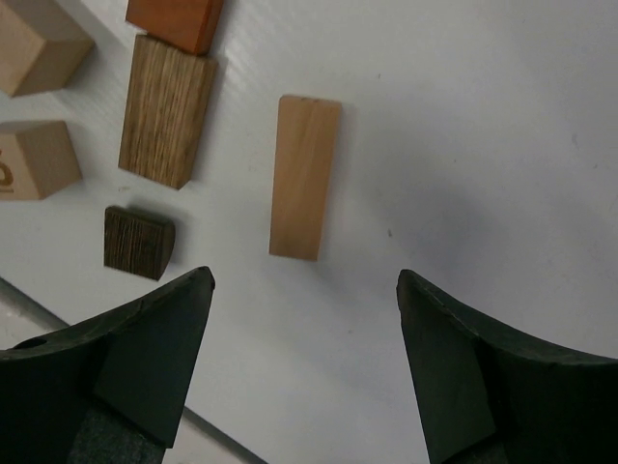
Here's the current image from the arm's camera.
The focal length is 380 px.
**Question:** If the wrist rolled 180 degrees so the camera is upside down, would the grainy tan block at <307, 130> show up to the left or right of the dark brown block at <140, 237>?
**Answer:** left

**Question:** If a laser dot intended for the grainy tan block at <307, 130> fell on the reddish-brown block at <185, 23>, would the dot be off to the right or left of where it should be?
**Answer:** left

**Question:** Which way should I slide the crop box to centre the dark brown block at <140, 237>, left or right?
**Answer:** left

